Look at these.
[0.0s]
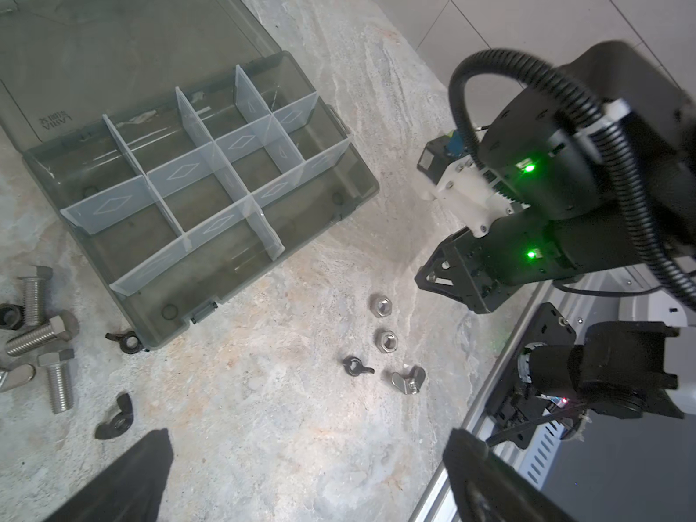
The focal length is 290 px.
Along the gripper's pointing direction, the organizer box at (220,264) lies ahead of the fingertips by 24.0 cm.
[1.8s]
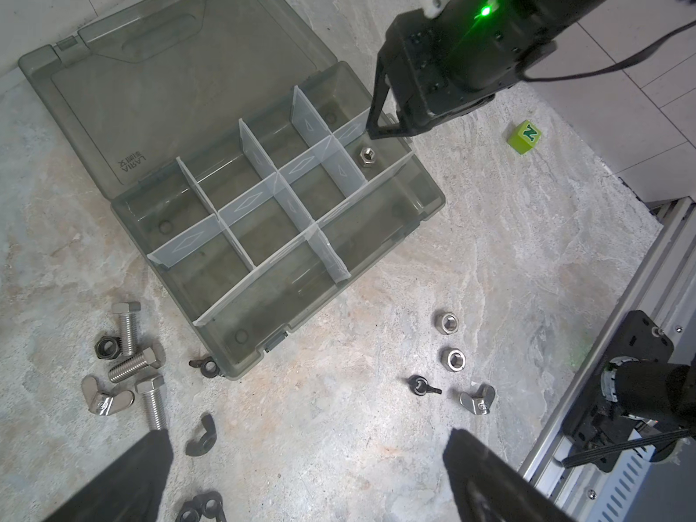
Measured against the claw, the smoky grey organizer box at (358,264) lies right.
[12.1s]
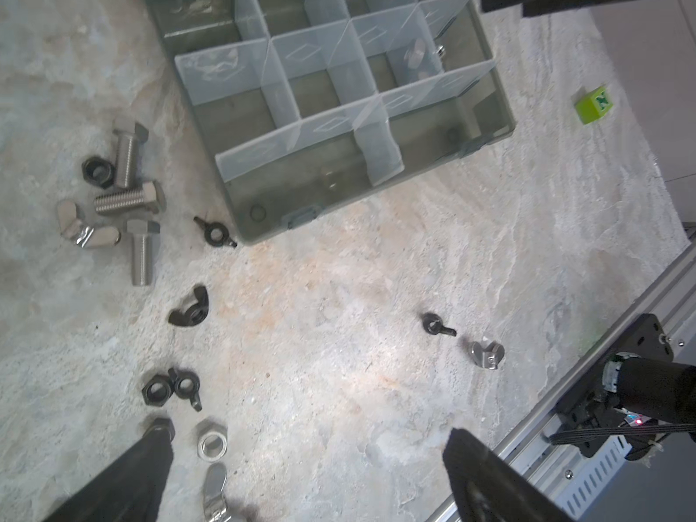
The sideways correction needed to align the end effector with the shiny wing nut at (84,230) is 17.0 cm to the left.
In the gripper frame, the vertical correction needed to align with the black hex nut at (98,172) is 5.0 cm up.
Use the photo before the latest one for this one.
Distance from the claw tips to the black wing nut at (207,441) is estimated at 24.9 cm.
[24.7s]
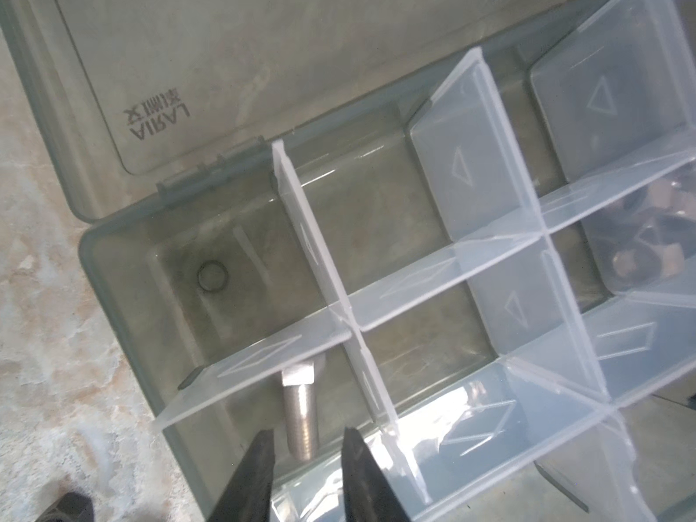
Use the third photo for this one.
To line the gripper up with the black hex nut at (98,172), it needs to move 17.0 cm to the left.
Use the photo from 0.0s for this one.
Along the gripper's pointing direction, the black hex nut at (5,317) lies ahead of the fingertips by 16.3 cm.
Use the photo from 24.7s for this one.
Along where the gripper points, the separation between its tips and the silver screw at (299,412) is 3.9 cm.
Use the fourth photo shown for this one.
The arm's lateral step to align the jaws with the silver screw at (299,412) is 0.3 cm to the left.
